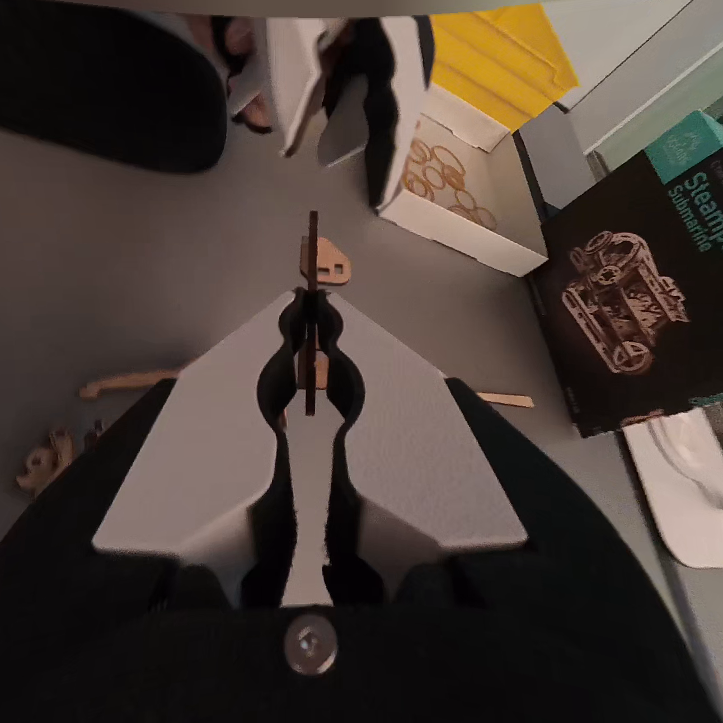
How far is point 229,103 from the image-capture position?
18.2 cm

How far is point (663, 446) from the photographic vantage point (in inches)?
17.80

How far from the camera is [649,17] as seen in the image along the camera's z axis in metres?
2.724

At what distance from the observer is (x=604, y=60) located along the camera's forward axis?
2.922 metres

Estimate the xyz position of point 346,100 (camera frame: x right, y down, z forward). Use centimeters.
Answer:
(-0.8, -12.5, 20.6)

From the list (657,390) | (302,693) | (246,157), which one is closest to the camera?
(302,693)

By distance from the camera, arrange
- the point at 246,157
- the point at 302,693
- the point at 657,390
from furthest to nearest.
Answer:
the point at 657,390 > the point at 246,157 > the point at 302,693

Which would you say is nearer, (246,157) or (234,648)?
(234,648)

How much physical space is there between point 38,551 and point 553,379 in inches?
16.08

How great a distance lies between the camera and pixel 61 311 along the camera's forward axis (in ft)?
0.665

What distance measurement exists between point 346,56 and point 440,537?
0.731 feet

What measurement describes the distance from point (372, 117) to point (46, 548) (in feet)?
0.593

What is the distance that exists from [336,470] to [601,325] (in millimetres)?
370

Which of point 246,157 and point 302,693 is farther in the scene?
point 246,157

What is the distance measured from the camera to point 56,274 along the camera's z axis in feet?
0.679

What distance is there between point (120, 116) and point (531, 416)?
0.357 meters

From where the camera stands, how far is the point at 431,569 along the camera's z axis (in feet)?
0.209

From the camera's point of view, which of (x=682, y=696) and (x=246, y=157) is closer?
(x=682, y=696)

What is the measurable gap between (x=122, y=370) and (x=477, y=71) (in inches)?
17.45

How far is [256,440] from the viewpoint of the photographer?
3.17 inches

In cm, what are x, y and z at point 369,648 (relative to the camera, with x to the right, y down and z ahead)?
(0.0, 3.1, 5.3)

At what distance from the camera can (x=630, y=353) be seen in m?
0.365

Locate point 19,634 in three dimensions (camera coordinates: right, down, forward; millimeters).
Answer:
(-42, 33, 53)
